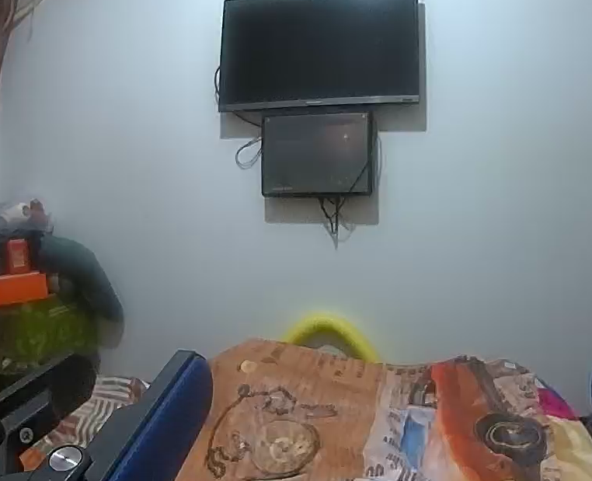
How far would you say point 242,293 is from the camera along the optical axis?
1785mm

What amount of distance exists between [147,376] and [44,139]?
114.4 centimetres

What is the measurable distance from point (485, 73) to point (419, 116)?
0.915ft

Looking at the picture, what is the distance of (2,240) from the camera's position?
5.139ft

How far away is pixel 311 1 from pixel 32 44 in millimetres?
1447

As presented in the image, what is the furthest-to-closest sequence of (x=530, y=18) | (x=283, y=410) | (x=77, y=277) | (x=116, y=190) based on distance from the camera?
(x=116, y=190)
(x=77, y=277)
(x=530, y=18)
(x=283, y=410)

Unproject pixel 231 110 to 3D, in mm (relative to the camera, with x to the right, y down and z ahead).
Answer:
(-238, -453, 1659)

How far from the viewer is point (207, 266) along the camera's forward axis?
5.932ft

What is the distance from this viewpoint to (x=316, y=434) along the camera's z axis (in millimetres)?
815

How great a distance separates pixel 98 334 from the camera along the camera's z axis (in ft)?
6.41

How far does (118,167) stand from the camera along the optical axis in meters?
1.87

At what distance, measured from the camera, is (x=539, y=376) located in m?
1.55

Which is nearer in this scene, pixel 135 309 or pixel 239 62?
pixel 239 62

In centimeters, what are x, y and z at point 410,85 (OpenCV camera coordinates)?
(36.3, -51.1, 148.7)

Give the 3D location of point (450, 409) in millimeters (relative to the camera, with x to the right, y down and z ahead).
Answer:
(298, 343, 890)

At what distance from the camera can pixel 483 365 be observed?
37.66 inches

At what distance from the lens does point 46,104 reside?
1.96 meters

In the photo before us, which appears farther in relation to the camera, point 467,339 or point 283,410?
point 467,339

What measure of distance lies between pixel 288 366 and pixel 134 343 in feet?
3.83

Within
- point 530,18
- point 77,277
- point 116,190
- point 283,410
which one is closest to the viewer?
point 283,410

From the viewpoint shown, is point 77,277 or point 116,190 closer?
point 77,277

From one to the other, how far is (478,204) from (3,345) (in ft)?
6.02

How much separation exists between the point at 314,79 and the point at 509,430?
4.058 feet
